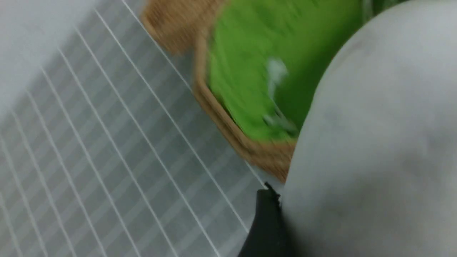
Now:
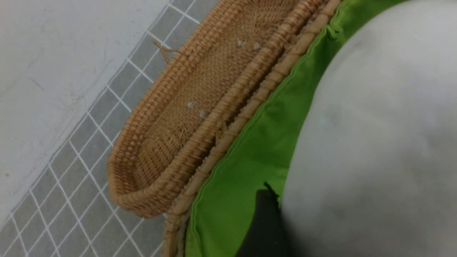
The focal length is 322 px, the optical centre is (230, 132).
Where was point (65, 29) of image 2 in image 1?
out of view
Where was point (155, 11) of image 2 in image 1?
out of view
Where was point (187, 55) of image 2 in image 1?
out of view
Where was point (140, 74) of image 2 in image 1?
out of view
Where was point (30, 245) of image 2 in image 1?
[72, 106]
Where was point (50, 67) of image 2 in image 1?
out of view
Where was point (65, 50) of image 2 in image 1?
out of view
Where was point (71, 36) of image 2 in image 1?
out of view
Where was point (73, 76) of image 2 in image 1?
out of view
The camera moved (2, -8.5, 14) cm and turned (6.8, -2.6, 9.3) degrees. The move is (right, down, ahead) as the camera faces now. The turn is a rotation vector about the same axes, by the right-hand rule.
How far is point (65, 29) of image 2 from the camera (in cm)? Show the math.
In image 1: out of view, so can't triangulate
Estimated depth ≈ 39.7 cm
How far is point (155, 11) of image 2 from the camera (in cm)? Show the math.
In image 1: out of view, so can't triangulate
Estimated depth ≈ 46.0 cm
